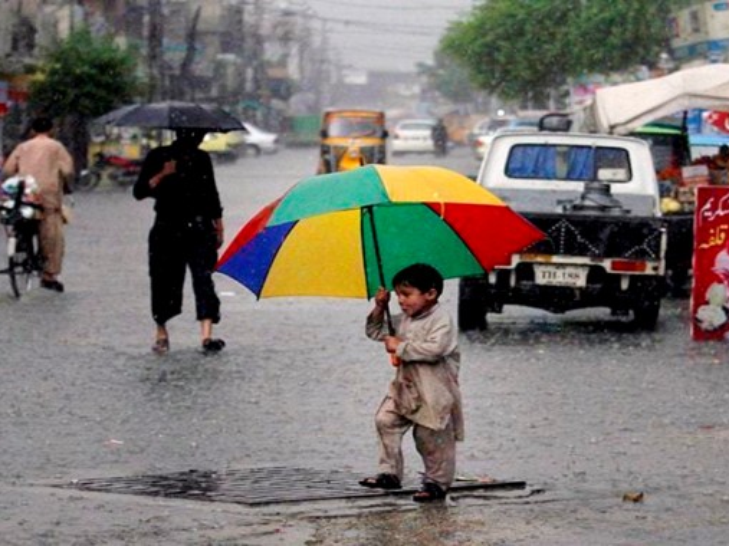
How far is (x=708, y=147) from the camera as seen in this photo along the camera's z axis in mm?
29925

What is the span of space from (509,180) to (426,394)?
1011 centimetres

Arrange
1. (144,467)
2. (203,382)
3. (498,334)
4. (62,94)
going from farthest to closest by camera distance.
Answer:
(62,94)
(498,334)
(203,382)
(144,467)

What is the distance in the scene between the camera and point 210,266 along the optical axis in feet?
51.2

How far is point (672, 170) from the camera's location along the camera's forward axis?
1006 inches

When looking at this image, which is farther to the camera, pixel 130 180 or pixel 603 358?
pixel 130 180

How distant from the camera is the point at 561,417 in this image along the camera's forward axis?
12.2m

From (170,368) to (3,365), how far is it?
119 centimetres

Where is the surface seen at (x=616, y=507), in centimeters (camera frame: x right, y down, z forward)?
(107, 100, 900)

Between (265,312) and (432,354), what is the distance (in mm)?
10427

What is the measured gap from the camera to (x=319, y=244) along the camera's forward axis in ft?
31.0

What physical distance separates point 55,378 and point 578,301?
502 centimetres

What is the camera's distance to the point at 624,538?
27.1ft

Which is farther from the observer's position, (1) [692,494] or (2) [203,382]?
(2) [203,382]

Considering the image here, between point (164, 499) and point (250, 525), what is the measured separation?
0.75 m

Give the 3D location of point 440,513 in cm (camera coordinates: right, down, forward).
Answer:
(32, 100, 880)

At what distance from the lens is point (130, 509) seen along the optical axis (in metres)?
8.85

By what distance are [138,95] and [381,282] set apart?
163 feet

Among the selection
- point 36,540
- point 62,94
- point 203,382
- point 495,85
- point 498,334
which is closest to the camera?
point 36,540

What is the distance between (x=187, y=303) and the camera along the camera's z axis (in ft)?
66.3

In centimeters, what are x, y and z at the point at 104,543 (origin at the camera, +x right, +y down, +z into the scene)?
(-100, 104, 808)

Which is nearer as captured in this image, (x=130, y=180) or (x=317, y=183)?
(x=317, y=183)

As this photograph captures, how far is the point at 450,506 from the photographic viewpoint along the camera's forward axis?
29.5ft
